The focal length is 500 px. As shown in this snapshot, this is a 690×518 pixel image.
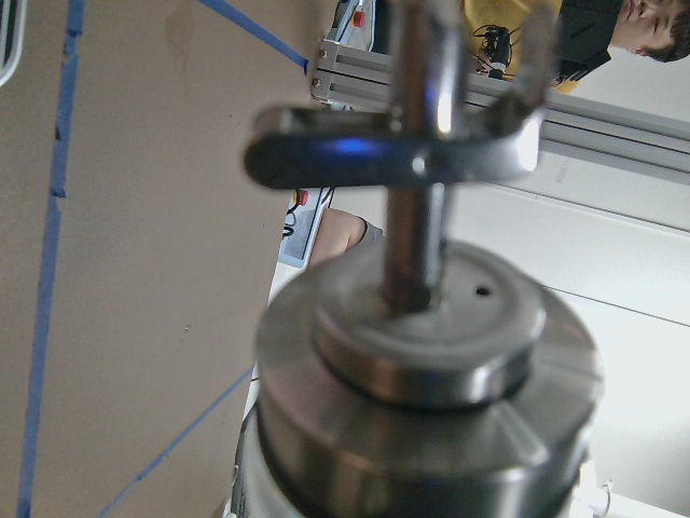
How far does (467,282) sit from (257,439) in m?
0.065

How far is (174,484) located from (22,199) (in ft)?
1.300

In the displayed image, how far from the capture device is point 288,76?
52.1 centimetres

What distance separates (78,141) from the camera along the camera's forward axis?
0.851ft

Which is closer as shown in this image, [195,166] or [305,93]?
[195,166]

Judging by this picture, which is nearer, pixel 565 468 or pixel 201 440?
pixel 565 468

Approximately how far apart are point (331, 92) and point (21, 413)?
446 mm

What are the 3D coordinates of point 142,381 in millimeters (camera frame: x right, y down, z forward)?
(-163, 99, 398)

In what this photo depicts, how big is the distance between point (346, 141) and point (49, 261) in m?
0.232

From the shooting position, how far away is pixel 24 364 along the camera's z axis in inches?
10.46

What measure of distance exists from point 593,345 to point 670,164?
0.494 meters

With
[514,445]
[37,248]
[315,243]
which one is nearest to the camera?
[514,445]

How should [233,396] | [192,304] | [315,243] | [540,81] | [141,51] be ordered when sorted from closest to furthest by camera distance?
[540,81], [141,51], [192,304], [233,396], [315,243]

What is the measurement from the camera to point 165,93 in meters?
0.322

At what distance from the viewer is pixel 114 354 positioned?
349mm

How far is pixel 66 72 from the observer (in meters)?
0.239

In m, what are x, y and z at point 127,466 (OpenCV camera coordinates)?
(-0.182, 0.174, 0.414)

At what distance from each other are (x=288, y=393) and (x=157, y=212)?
0.913 feet

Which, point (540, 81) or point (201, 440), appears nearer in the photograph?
point (540, 81)

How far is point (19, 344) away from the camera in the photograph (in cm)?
25.8

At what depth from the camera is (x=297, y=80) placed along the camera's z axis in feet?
1.788

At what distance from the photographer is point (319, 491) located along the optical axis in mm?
105

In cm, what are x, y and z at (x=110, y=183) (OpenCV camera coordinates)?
(-13.9, -4.3, 29.4)
